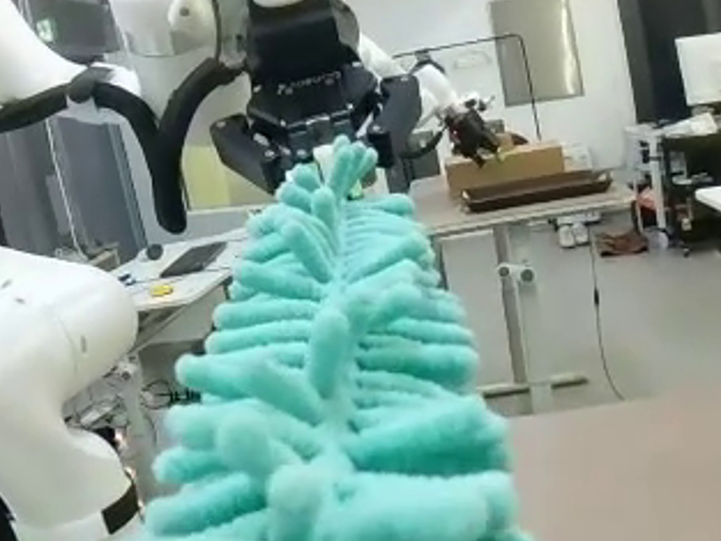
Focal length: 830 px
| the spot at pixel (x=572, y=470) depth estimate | 0.71 meters |
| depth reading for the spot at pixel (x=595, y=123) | 5.75 meters |
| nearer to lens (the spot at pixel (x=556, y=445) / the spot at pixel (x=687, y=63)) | the spot at pixel (x=556, y=445) |
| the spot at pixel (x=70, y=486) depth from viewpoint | 0.64 meters |
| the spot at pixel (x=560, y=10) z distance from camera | 5.55 meters |
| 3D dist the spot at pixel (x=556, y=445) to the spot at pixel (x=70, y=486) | 0.45 meters |
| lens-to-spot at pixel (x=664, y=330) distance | 3.59 meters |
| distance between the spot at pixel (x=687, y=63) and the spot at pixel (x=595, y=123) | 1.12 meters |
